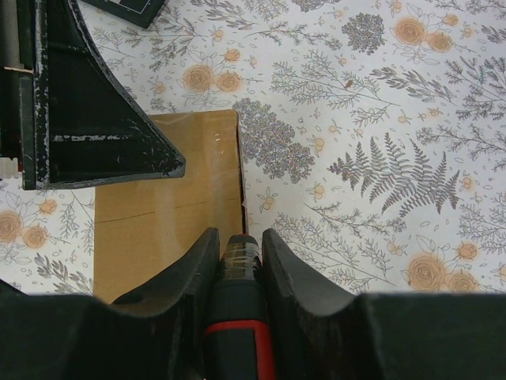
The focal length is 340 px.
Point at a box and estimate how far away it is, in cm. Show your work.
Pixel: (154, 214)
Endpoints: (95, 211), (243, 200)
Apparent size = sqrt((243 - 95)**2 + (211 - 200)**2) = 148 px
True size ~ 11.0 cm
Depth = focal length * true size / apparent size = 340 * 11.0 / 148 = 25.3 cm
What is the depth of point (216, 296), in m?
0.100
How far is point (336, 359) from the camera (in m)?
0.049
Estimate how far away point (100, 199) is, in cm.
25.5
